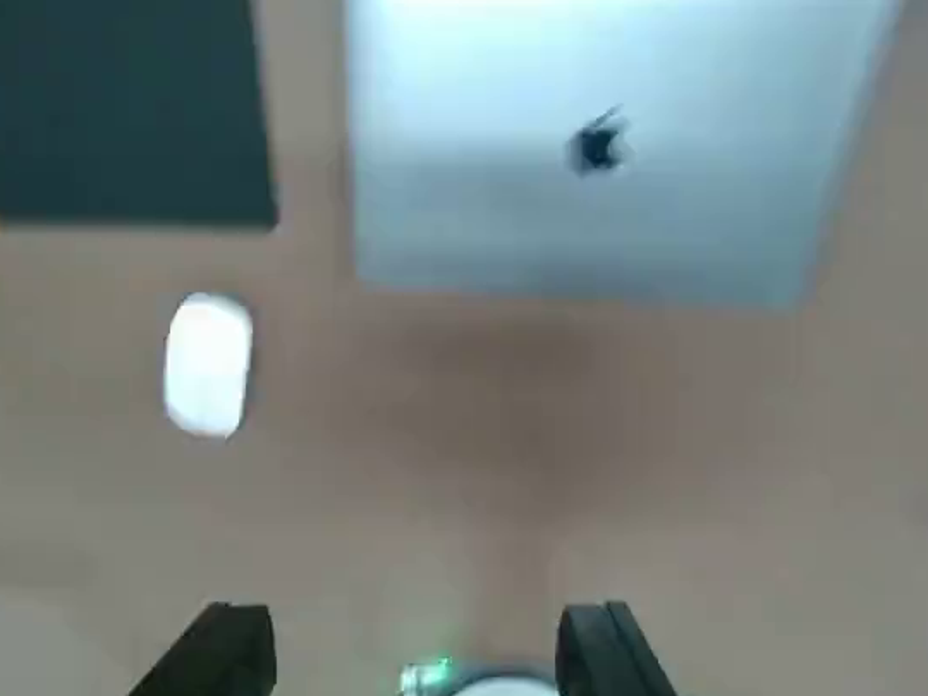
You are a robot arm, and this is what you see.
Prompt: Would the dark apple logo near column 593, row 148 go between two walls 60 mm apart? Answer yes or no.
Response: yes

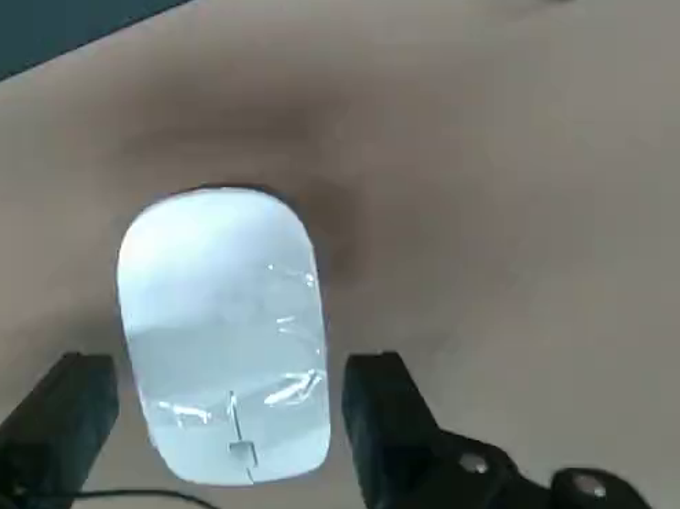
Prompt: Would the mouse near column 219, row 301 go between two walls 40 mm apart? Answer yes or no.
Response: no

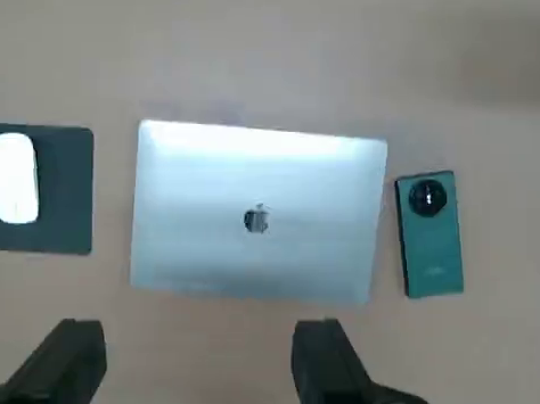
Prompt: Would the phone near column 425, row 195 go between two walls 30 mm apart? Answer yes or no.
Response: no

